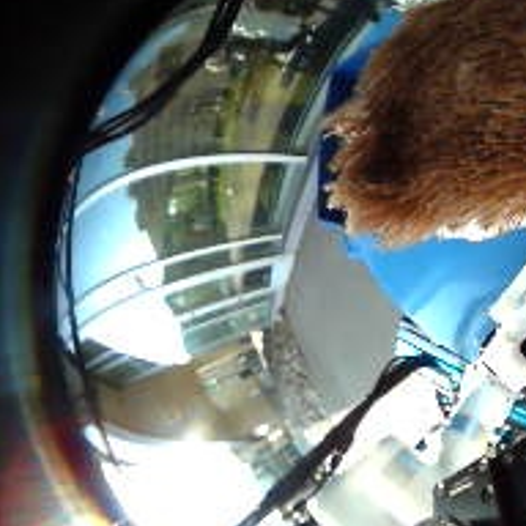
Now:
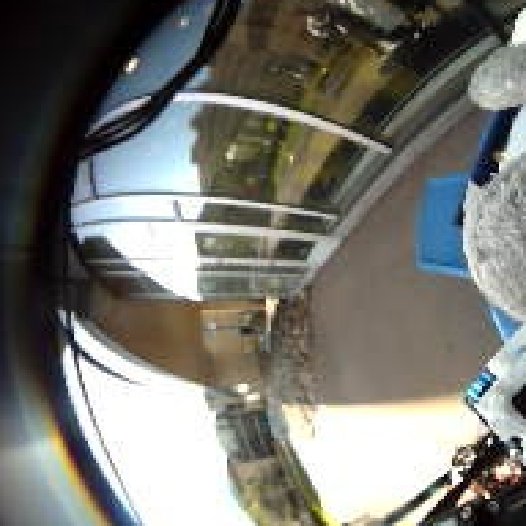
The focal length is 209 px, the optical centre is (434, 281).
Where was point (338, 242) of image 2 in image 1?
[292, 258]
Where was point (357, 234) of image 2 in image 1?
[305, 244]
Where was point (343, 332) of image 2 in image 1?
[325, 340]
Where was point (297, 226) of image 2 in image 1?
[253, 254]
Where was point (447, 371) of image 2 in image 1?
hidden
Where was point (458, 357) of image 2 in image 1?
hidden
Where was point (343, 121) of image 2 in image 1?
[262, 147]
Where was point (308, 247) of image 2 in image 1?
[268, 272]
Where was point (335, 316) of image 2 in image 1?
[314, 327]
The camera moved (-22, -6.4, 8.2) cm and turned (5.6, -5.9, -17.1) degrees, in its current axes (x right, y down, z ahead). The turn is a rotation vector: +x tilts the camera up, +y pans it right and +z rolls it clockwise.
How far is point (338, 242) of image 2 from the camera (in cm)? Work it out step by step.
Match in image 1: (292, 258)
Lens distortion: too large to triangulate
Depth by eye ~ 267.6 cm
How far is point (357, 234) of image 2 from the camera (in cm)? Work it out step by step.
Match in image 1: (305, 244)
Lens distortion: too large to triangulate
Depth by eye ~ 240.1 cm
